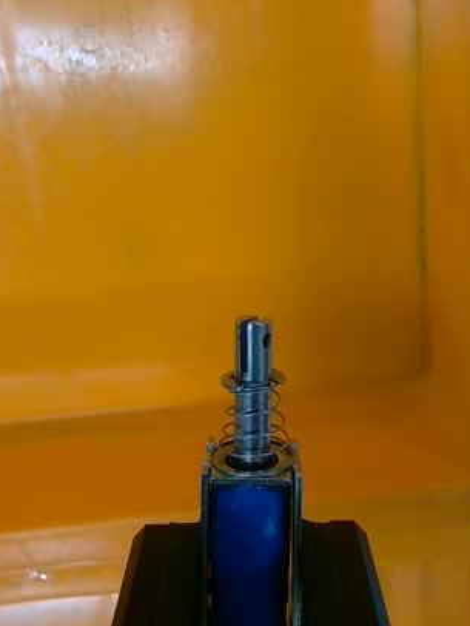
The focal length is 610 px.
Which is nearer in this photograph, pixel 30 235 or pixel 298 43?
pixel 298 43

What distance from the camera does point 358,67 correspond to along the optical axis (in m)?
0.220

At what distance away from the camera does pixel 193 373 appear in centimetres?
26.3

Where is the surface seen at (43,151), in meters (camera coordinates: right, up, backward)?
(-0.074, 0.062, -0.230)

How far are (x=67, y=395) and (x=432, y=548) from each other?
156 mm

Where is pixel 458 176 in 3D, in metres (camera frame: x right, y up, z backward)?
(0.078, 0.048, -0.205)

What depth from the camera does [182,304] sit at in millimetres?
252

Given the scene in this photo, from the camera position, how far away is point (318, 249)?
0.803 feet

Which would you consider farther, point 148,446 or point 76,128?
point 148,446

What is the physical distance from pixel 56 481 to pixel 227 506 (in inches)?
6.06

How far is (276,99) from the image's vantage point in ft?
0.736

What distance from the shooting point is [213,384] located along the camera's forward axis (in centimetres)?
26.4

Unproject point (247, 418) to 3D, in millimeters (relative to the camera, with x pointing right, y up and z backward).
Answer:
(2, -17, -99)

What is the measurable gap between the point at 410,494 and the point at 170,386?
0.108 metres

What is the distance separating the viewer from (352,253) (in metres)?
0.246

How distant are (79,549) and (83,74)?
0.169 m

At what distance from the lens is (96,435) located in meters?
0.260

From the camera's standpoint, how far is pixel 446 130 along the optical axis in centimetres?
21.0

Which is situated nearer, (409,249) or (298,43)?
(298,43)

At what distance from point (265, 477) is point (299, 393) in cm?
17.0

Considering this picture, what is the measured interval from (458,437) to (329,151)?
0.118 metres
